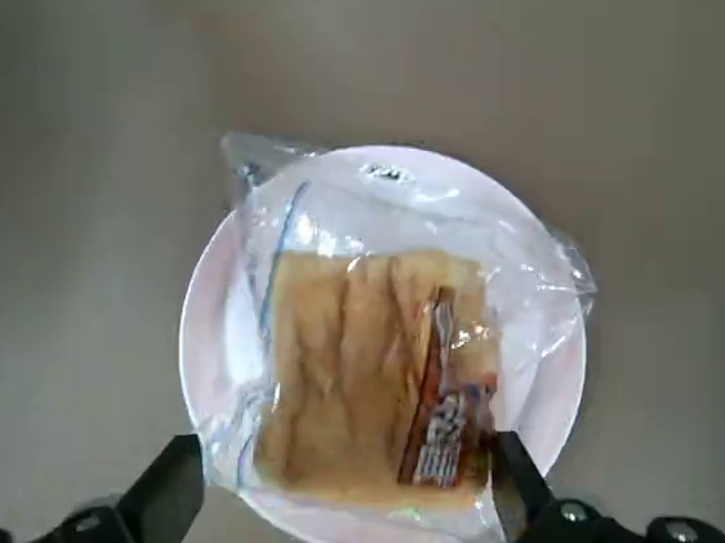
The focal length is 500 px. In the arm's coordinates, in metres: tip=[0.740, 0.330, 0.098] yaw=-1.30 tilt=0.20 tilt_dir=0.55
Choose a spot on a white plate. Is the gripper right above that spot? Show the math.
White plate: pixel (216, 325)
Where the gripper would land: (354, 429)
Error right in the picture ≈ -0.075 m
Error up in the picture ≈ 0.030 m
Picture right, in the arm's axes = (cos(yaw), sin(yaw)) = (cos(-1.30), sin(-1.30)) = (0.267, -0.964)
Picture up, in the arm's axes = (-sin(yaw), cos(yaw)) = (0.964, 0.267)
Move = error right × picture right + error up × picture up = -0.075 × (0.267, -0.964) + 0.030 × (0.964, 0.267) = (0.009, 0.080) m
Target = tip + move = (0.740, 0.330) + (0.009, 0.080) = (0.749, 0.410) m
Distance to move = √(0.009² + 0.080²) = 0.081 m
Lined up (within 0.02 m)? 0.081 ≥ 0.02, so no
